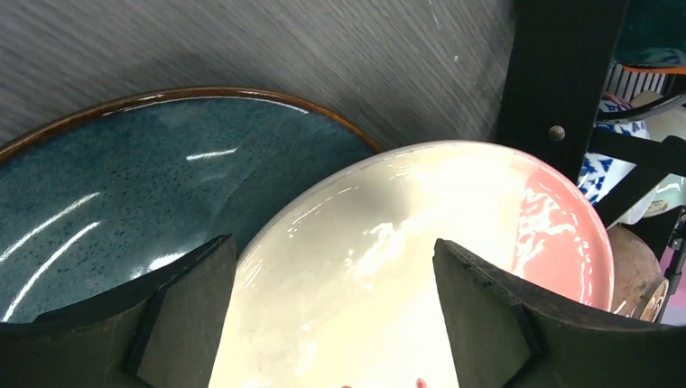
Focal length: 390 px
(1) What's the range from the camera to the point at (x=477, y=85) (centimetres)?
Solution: Its depth is about 24.0 centimetres.
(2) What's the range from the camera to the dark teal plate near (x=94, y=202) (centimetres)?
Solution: Its depth is about 12.2 centimetres.
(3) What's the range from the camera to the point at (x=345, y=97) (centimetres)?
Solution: Its depth is about 18.5 centimetres.
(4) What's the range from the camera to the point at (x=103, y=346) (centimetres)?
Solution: Its depth is about 6.5 centimetres.
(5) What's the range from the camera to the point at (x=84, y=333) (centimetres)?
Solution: Its depth is about 6.0 centimetres.
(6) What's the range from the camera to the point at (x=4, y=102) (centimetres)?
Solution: Its depth is about 11.3 centimetres.
